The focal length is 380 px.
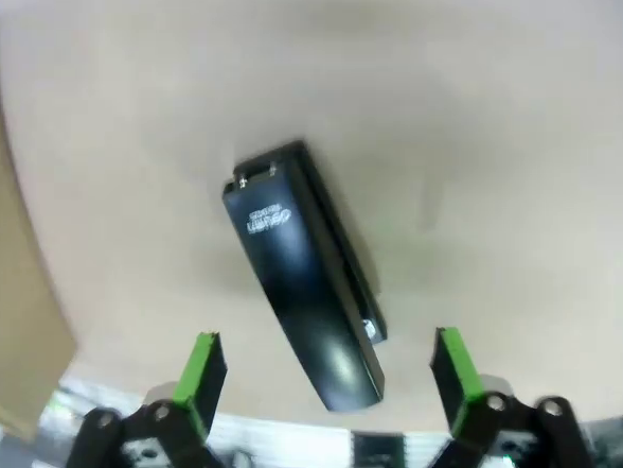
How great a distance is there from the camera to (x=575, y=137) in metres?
0.140

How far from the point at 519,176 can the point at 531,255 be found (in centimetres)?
4.5

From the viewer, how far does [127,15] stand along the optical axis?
0.128 meters

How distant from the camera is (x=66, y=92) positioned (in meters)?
0.146

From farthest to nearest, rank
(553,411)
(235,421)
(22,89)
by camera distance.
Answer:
(235,421), (22,89), (553,411)

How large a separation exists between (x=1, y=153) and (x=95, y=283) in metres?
0.096

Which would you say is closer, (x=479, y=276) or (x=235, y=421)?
(x=479, y=276)

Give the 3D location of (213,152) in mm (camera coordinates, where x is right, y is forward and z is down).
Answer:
(-42, 158, -35)

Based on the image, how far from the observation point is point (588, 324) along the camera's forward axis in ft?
0.636

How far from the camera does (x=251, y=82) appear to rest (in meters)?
0.142

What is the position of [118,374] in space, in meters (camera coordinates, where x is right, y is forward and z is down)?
(-0.146, 0.249, 0.105)

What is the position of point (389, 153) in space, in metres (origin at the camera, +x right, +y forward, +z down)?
(0.032, 0.153, -0.033)

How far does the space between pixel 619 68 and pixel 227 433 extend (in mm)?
634

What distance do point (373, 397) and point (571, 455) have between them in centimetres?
9.5

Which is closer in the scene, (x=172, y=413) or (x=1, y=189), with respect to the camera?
(x=172, y=413)

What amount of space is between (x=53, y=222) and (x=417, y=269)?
20.0 cm

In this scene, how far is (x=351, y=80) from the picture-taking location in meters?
0.139

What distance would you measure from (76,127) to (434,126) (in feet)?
0.534

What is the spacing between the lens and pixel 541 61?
125mm

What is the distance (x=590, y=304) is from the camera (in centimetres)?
18.5

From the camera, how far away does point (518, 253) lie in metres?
0.172

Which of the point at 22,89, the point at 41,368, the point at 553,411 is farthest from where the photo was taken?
the point at 41,368

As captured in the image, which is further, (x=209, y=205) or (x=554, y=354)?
(x=554, y=354)
